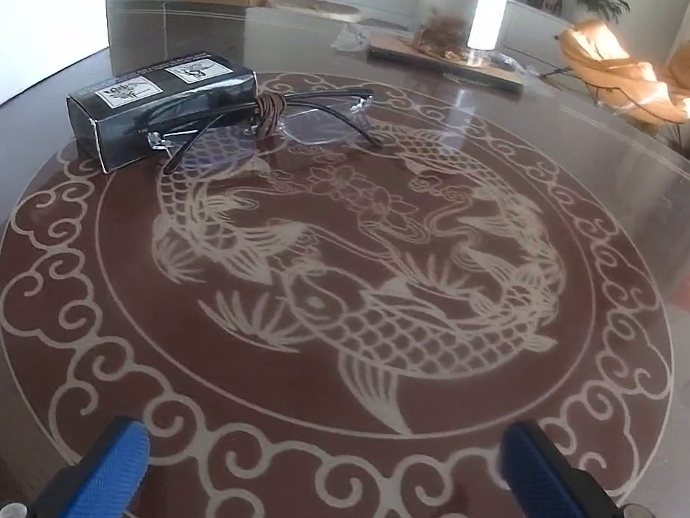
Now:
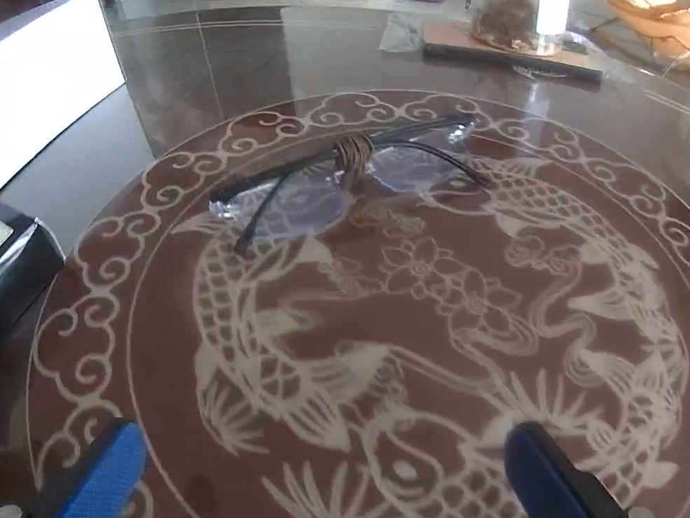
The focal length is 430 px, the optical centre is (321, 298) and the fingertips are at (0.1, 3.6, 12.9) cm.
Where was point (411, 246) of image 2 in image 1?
[333, 169]
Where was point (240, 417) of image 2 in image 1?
[185, 259]
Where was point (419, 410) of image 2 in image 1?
[329, 265]
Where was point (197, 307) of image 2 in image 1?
[159, 190]
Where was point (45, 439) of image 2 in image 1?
[12, 277]
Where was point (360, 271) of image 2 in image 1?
[291, 179]
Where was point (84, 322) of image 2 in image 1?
[61, 198]
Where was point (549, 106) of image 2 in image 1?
[474, 108]
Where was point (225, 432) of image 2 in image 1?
[171, 268]
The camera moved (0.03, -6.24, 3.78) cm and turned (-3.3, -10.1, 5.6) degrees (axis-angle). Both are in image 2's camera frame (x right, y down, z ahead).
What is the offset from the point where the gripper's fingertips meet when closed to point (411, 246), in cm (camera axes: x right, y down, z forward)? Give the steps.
Match in image 1: (333, 169)
Lens distortion: small
Without the rotation = (333, 169) rotated by (3.3, 10.1, -5.6) degrees = (396, 134)
Parallax in y = 134 - 246 = -112 px
Pixels from centre = 134 - 298 = -164 px
Depth = (focal length * move down - pixels from centre * move ahead) / parallax = (430 * (-6.24) - (-164) * 3.78) / (-112) = (-2683.2 - (-619.92)) / (-112) = -2063.28 / (-112) = 18.4 cm
Right of the camera = (x - centre x) * depth / focal length = (411 - 321) * 18.4 / 430 = 3.9 cm
Down from the camera = (y - centre y) * depth / focal length = (246 - 298) * 18.4 / 430 = -2.2 cm
Offset = (right, down, depth) - fingertips = (3.9, -2.2, 18.4) - (0.1, 3.6, 12.9) = (3.8, -5.8, 5.5) cm
Between the fingers? no
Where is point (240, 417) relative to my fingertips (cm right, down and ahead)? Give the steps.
Match in image 1: (185, 259)
Lens distortion: small
Without the rotation = (185, 259) rotated by (3.3, 10.1, -5.6) degrees = (260, 245)
Parallax in y = 245 - 417 = -172 px
Pixels from centre = 245 - 298 = -53 px
Depth = (focal length * move down - pixels from centre * move ahead) / parallax = (430 * (-6.24) - (-53) * 3.78) / (-172) = (-2683.2 - (-200.34)) / (-172) = -2482.86 / (-172) = 14.4 cm
Right of the camera = (x - centre x) * depth / focal length = (240 - 321) * 14.4 / 430 = -2.7 cm
Down from the camera = (y - centre y) * depth / focal length = (417 - 298) * 14.4 / 430 = 4.0 cm
Offset = (right, down, depth) - fingertips = (-2.7, 4.0, 14.4) - (0.1, 3.6, 12.9) = (-2.8, 0.4, 1.5) cm
Between the fingers? maybe
